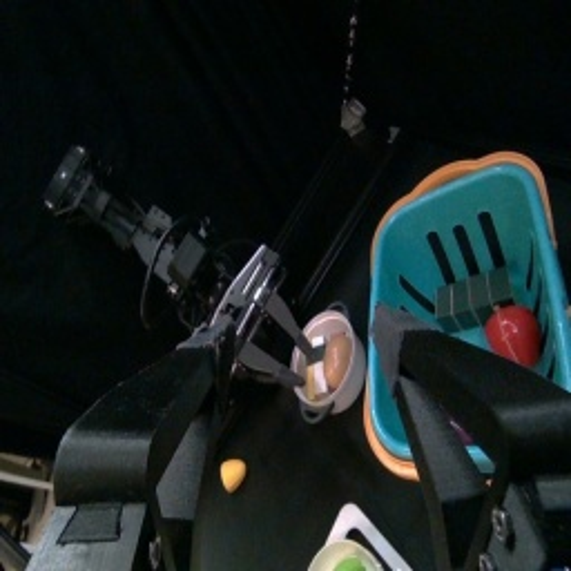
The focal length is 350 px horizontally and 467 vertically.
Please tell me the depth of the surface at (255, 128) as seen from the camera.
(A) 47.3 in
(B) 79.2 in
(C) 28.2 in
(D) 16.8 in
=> (C) 28.2 in
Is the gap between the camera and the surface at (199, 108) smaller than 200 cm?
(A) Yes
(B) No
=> (A) Yes
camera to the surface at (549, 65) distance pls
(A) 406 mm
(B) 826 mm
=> (A) 406 mm
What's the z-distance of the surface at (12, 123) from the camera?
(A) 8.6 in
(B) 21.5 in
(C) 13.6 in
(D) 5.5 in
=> (B) 21.5 in
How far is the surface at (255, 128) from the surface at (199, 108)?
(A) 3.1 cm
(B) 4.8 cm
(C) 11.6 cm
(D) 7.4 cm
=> (C) 11.6 cm
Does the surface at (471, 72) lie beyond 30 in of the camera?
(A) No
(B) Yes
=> (A) No
